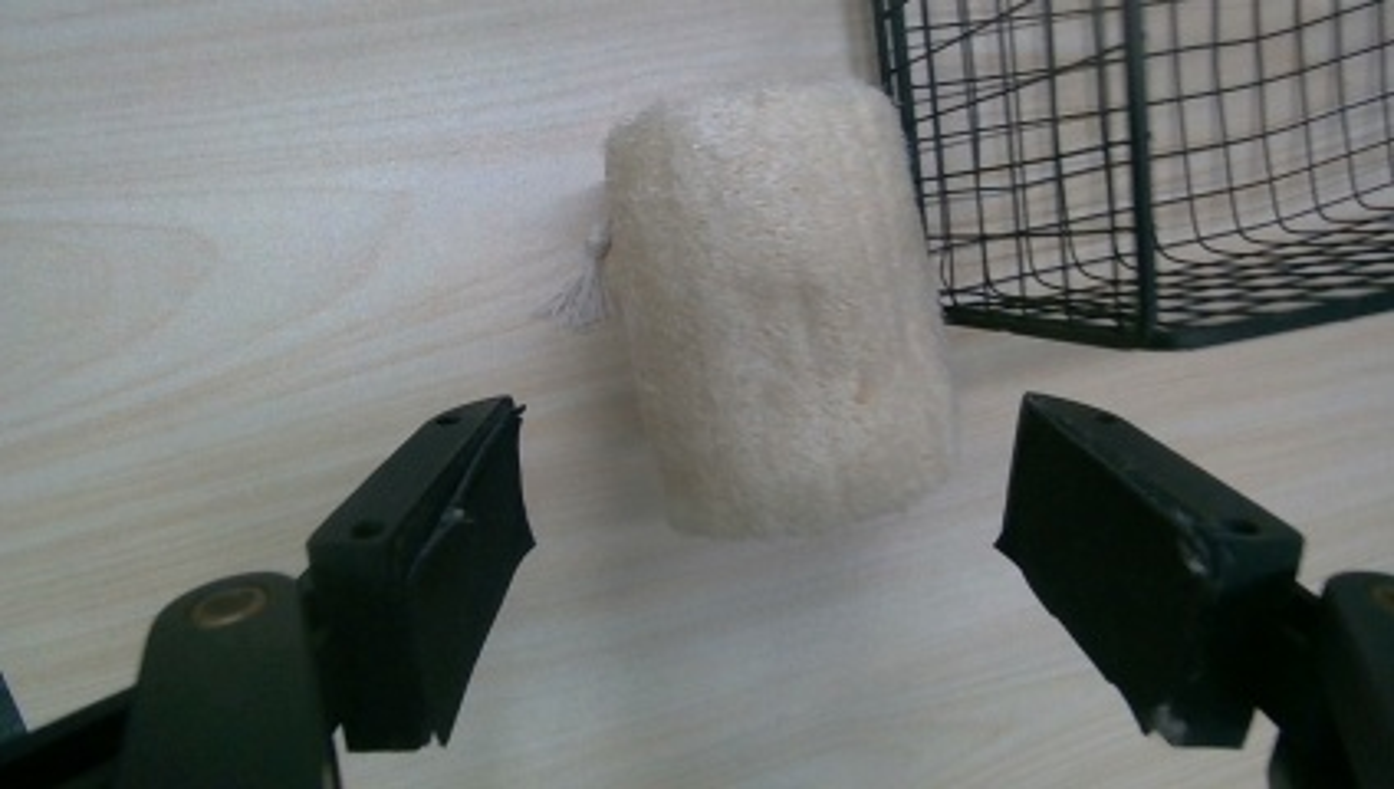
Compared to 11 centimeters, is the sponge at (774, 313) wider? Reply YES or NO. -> NO
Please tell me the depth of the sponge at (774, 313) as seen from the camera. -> 4.7 inches
